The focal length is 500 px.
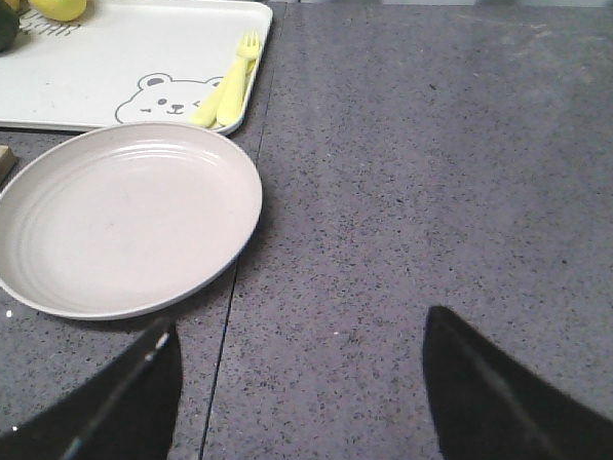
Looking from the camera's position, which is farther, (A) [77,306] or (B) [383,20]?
(B) [383,20]

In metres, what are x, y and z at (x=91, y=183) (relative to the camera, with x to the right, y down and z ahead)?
(-0.182, -0.040, 0.427)

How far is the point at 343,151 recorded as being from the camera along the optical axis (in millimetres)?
459

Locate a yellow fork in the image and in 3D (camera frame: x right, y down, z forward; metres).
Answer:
(229, 79), at (-0.079, -0.155, 0.515)

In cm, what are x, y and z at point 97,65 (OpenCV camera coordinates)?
(-23.1, -18.2, 55.1)

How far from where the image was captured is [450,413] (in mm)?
101

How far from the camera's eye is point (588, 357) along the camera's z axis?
0.322m

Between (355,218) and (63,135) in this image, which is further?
(63,135)

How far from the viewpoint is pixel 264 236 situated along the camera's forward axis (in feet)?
1.275

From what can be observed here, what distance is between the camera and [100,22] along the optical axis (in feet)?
2.022

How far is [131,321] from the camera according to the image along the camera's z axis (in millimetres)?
340

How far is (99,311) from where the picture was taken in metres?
0.332

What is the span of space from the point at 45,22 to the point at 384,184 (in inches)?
19.01

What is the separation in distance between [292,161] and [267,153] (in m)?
0.026

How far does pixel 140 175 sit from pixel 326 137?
17.1 centimetres

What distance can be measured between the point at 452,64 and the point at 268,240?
32.3 cm

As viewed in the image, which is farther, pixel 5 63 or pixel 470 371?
pixel 5 63

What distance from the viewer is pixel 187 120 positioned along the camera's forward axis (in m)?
0.488
